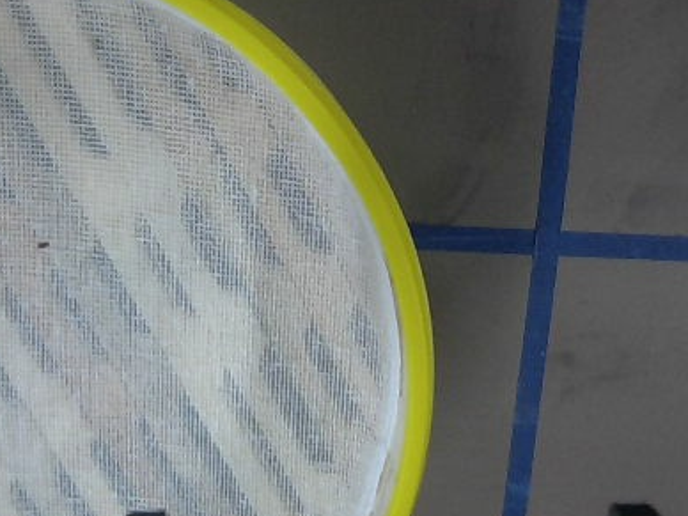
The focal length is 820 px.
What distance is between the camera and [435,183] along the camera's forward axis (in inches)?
12.15

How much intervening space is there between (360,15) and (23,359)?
0.533 ft

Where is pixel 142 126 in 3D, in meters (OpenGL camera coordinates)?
(-0.053, 0.035, -0.216)

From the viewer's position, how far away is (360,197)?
0.194 meters

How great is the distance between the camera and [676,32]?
0.299m

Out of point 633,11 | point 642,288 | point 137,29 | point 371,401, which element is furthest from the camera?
point 642,288

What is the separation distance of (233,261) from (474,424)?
15.2cm

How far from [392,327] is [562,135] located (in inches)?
5.22

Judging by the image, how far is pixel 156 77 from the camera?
0.691ft

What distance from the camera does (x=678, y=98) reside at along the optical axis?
0.305 meters

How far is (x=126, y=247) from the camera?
225 mm

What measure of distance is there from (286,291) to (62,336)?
65 mm

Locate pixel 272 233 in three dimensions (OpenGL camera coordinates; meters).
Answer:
(-0.019, 0.007, -0.222)

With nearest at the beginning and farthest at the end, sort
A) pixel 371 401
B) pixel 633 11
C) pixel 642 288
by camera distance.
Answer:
pixel 371 401 < pixel 633 11 < pixel 642 288

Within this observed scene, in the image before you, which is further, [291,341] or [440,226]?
[440,226]

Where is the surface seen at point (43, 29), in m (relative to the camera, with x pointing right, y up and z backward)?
(-0.077, 0.058, -0.205)

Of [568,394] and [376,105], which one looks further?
[568,394]

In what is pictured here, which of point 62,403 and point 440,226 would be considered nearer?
point 62,403

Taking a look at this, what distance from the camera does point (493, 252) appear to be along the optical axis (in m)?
0.317

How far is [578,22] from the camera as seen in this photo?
29.6 cm

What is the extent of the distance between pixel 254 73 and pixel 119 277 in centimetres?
6.9

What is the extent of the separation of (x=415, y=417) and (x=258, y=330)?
0.053 metres

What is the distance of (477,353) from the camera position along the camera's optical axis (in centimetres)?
32.7
